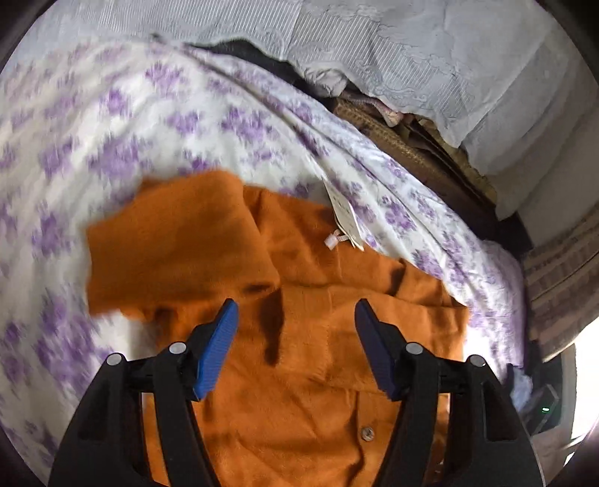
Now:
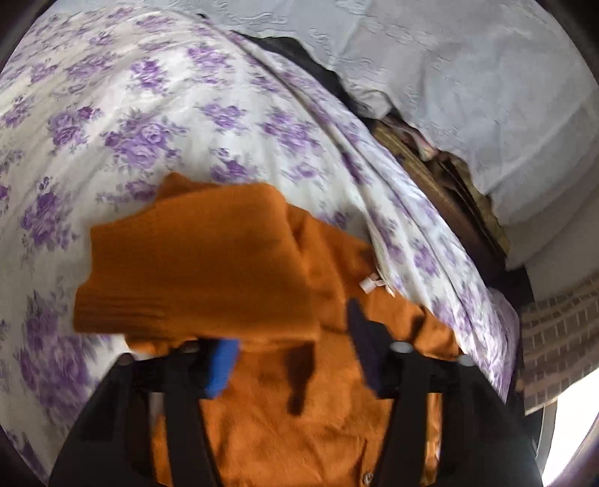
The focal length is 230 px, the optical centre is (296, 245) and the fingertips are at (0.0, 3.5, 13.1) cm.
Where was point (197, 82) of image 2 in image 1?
[158, 99]
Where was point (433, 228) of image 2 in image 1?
[402, 185]
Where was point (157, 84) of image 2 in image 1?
[123, 108]
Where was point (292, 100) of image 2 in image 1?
[245, 95]
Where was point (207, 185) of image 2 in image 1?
[175, 181]
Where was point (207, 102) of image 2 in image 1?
[168, 115]
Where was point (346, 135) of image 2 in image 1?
[300, 115]
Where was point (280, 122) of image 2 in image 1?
[236, 117]
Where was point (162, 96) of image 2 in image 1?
[129, 118]
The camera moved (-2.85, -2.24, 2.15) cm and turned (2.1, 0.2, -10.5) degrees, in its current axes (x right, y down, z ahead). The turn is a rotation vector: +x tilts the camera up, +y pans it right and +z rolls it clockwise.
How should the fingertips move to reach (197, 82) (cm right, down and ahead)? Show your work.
In image 1: (158, 99)
Lens distortion: too large to triangulate
Depth by eye: about 18.6 cm
Right of the camera: about -10.7 cm
Down from the camera: about -17.7 cm
From the fingertips = (right, down, depth) - fingertips = (-10.7, -17.7, 18.6) - (0.0, 3.5, 13.1) = (-10.7, -21.2, 5.5) cm
Between the fingers? no
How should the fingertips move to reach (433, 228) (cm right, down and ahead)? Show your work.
In image 1: (402, 185)
Lens distortion: too large to triangulate
Depth by eye: about 28.0 cm
Right of the camera: about 19.2 cm
Down from the camera: about -2.4 cm
From the fingertips = (right, down, depth) - fingertips = (19.2, -2.4, 28.0) - (0.0, 3.5, 13.1) = (19.2, -5.9, 14.9) cm
Between the fingers? no
